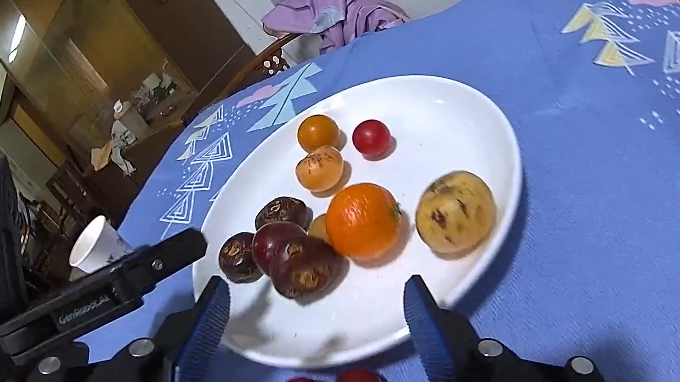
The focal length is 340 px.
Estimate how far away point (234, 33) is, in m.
1.334
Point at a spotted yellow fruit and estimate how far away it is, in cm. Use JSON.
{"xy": [456, 211], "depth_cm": 15.2}
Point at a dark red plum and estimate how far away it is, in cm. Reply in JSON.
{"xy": [275, 241], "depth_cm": 21.0}
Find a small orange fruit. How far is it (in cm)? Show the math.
Pixel: (317, 132)
Endpoints: (296, 136), (339, 130)
Size in pixels = √((339 − 296)² + (136 − 130)²) = 43 px
True size ≈ 3.9 cm
Depth = focal length × true size / size in pixels = 340 × 3.9 / 43 = 30.8 cm
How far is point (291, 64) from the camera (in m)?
1.390
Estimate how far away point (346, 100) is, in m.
0.318
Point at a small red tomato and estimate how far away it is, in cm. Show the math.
Pixel: (371, 137)
Endpoints: (358, 125), (387, 152)
Size in pixels = √((387 − 358)² + (152 − 125)²) = 40 px
True size ≈ 3.2 cm
Depth = focal length × true size / size in pixels = 340 × 3.2 / 40 = 27.2 cm
